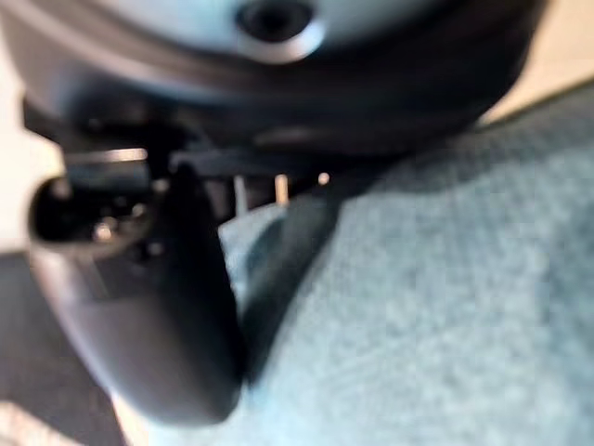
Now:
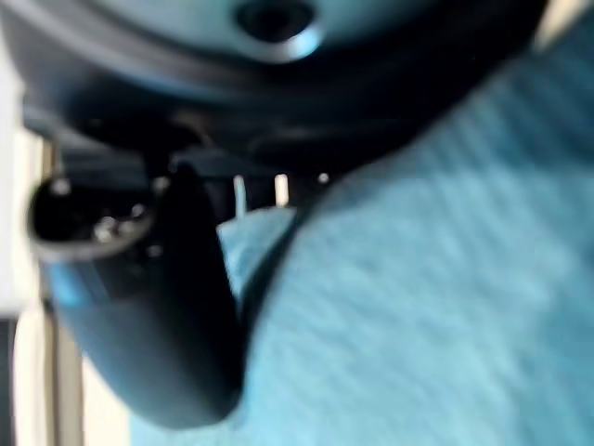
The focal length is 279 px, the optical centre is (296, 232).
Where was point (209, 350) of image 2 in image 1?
on the gripper
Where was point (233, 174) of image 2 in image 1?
on the gripper
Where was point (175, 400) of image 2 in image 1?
moved
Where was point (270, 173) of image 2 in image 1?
on the gripper
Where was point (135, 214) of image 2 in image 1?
on the gripper
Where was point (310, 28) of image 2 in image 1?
moved
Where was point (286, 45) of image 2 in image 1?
moved
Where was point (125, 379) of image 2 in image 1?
on the gripper
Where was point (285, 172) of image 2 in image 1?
on the gripper
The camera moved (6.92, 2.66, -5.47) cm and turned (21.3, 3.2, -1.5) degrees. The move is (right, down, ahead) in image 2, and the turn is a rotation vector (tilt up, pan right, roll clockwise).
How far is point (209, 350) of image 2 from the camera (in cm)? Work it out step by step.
In image 1: it moves with the camera, so can't triangulate
Depth ~ 8.2 cm
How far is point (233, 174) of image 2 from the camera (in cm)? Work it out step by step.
In image 1: it moves with the camera, so can't triangulate
Depth ~ 8.0 cm
